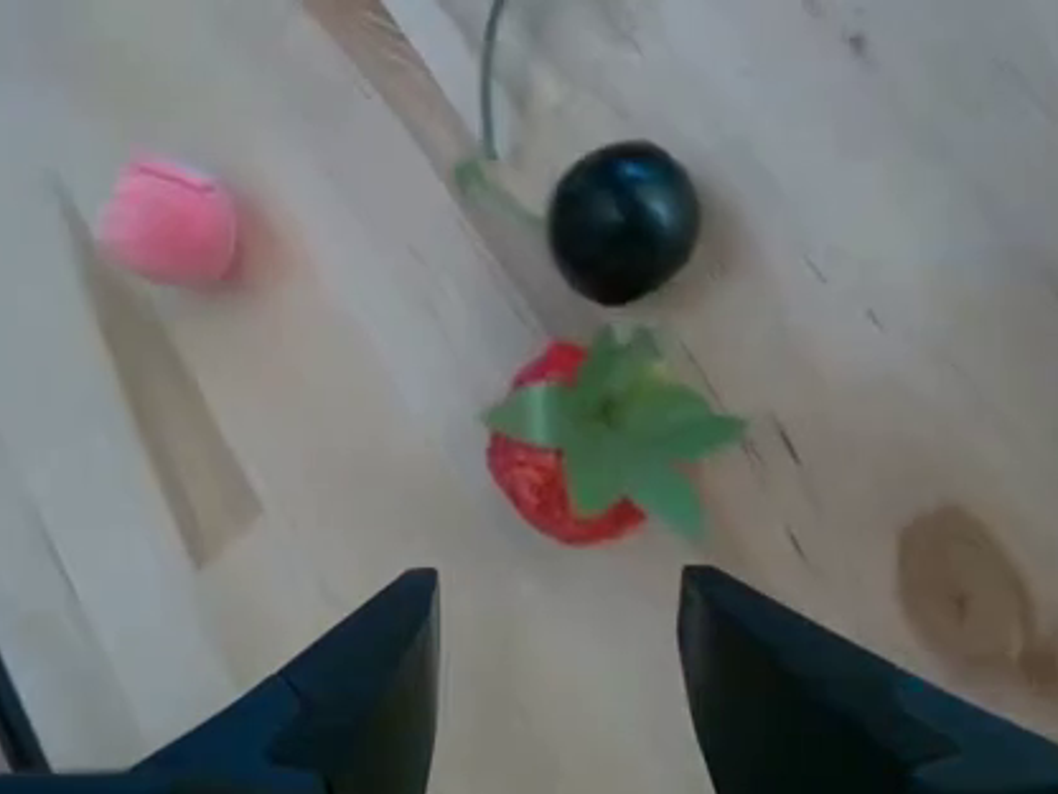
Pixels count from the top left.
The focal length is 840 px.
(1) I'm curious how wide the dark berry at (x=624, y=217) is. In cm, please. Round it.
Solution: Roughly 2cm.
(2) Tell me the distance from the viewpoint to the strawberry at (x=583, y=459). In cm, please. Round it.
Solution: Roughly 13cm.
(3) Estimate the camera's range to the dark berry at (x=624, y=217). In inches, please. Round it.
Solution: Roughly 5in.
